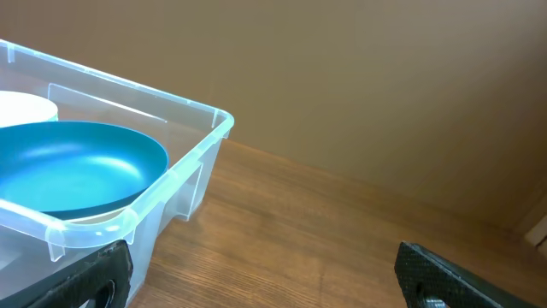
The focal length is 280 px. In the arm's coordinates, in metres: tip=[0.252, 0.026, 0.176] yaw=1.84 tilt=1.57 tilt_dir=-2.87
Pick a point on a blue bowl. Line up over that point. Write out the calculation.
Blue bowl: pixel (80, 167)
Spot straight below the gripper: below the picture
Error right in the picture ≈ -0.219 m
Error up in the picture ≈ 0.254 m
Picture right, in the arm's axes = (cos(yaw), sin(yaw)) = (cos(1.84), sin(1.84)) = (-0.266, 0.964)
Picture up, in the arm's axes = (-sin(yaw), cos(yaw)) = (-0.964, -0.266)
Move = error right × picture right + error up × picture up = -0.219 × (-0.266, 0.964) + 0.254 × (-0.964, -0.266) = (-0.187, -0.279) m
New position = tip + move = (0.252, 0.026) + (-0.187, -0.279) = (0.065, -0.253) m
Length of the move = √((-0.187)² + (-0.279)²) = 0.336 m
Lined up before the move (within 0.02 m)? 0.336 ≥ 0.02, so no
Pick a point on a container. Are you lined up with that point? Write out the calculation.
Container: pixel (44, 242)
Spot straight below the gripper: below the picture
Error right in the picture ≈ -0.113 m
Error up in the picture ≈ 0.049 m
Picture right, in the arm's axes = (cos(yaw), sin(yaw)) = (cos(1.84), sin(1.84)) = (-0.266, 0.964)
Picture up, in the arm's axes = (-sin(yaw), cos(yaw)) = (-0.964, -0.266)
Move = error right × picture right + error up × picture up = -0.113 × (-0.266, 0.964) + 0.049 × (-0.964, -0.266) = (-0.017, -0.122) m
New position = tip + move = (0.252, 0.026) + (-0.017, -0.122) = (0.235, -0.096) m
Length of the move = √((-0.017)² + (-0.122)²) = 0.123 m
Lined up (within 0.02 m)? 0.123 ≥ 0.02, so no
